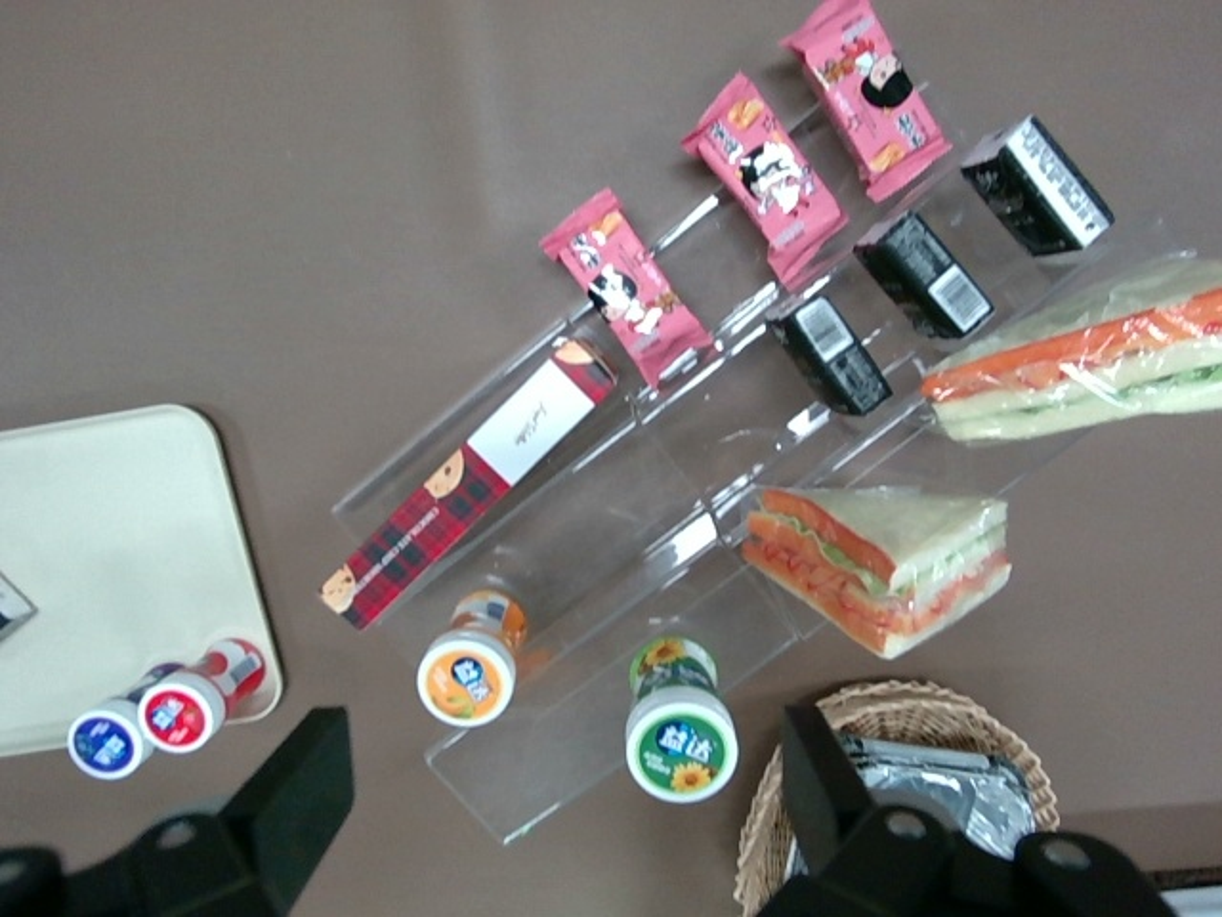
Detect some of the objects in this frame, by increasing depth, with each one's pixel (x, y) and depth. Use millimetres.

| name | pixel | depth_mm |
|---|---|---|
| wrapped triangle sandwich | [892, 568] | 312 |
| wrapped triangle sandwich | [1146, 341] | 316 |
| white bottle green label | [682, 753] | 358 |
| small black box | [1026, 178] | 389 |
| small black box | [902, 255] | 396 |
| small black box | [814, 333] | 404 |
| white bottle green label | [671, 661] | 410 |
| pink snack packet | [852, 65] | 450 |
| pink snack packet | [739, 136] | 459 |
| red plaid cookie box | [438, 514] | 465 |
| pink snack packet | [596, 245] | 474 |
| silver foil packet | [982, 797] | 521 |
| white bottle red cap | [184, 709] | 522 |
| white bottle blue cap | [105, 740] | 527 |
| clear plastic tray | [629, 532] | 574 |
| wicker basket | [915, 713] | 585 |
| white plastic tray | [125, 533] | 586 |

